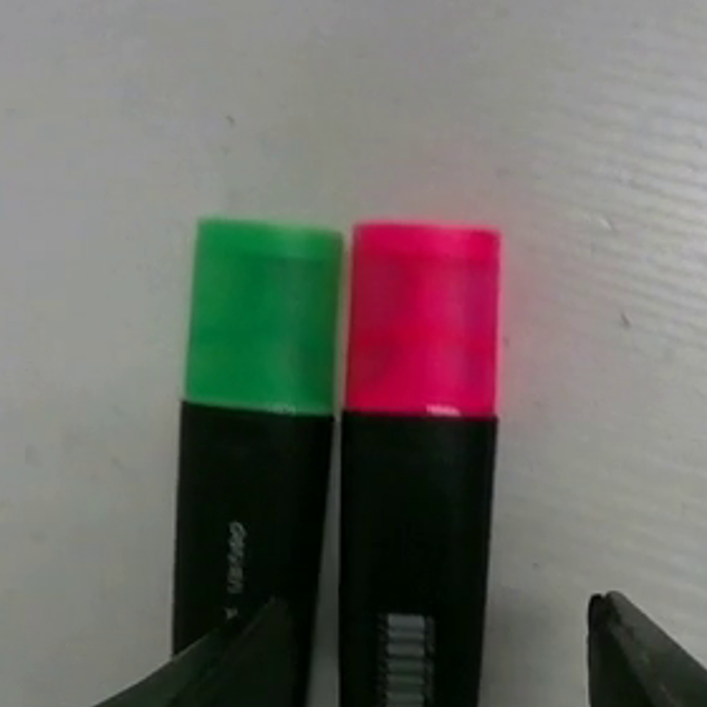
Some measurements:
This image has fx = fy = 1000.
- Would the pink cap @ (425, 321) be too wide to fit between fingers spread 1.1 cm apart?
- yes
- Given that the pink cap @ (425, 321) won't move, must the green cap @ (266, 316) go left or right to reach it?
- right
